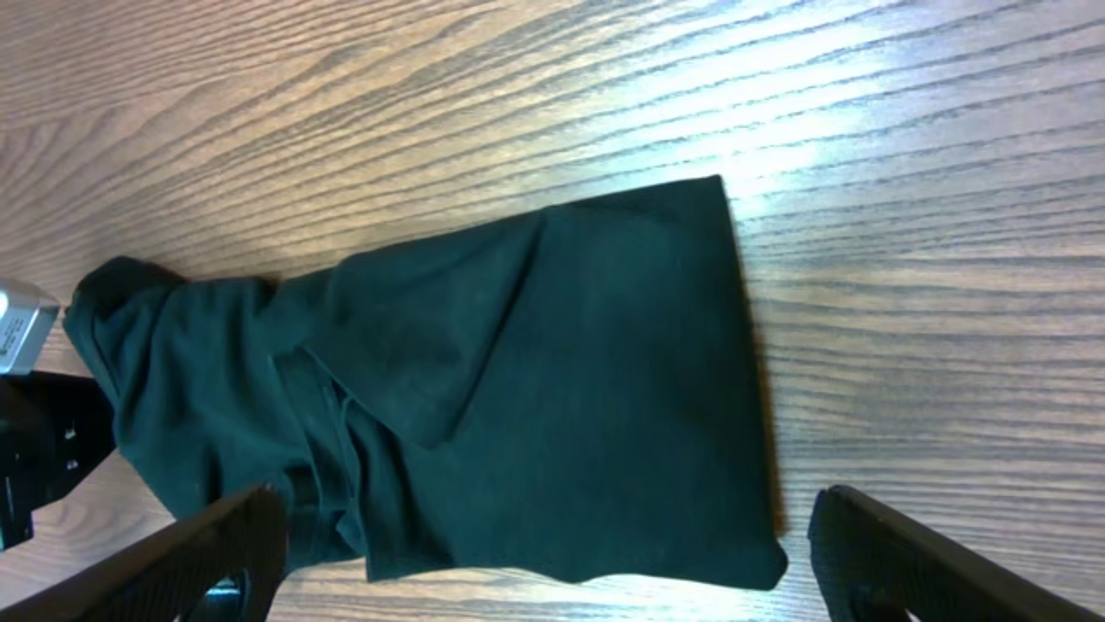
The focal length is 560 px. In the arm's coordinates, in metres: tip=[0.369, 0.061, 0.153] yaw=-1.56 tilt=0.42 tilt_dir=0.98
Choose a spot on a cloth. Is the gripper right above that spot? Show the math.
Cloth: pixel (480, 391)
Spot straight below the gripper: (668, 333)
Gap right in the picture ~ -0.078 m
Gap up in the picture ~ -0.031 m
Picture right, in the arm's axes = (cos(yaw), sin(yaw)) = (cos(-1.56), sin(-1.56)) = (0.011, -1.000)
Picture up, in the arm's axes = (-sin(yaw), cos(yaw)) = (1.000, 0.011)
Move = gap right * picture right + gap up * picture up = -0.078 * (0.011, -1.000) + (-0.031) * (1.000, 0.011) = (-0.032, 0.078) m
Target = tip + move = (0.369, 0.061) + (-0.032, 0.078) = (0.337, 0.139) m
Distance to move = sqrt((-0.032)**2 + 0.078**2) = 0.084 m
Lined up (within 0.02 m)? 0.084 >= 0.02, so no
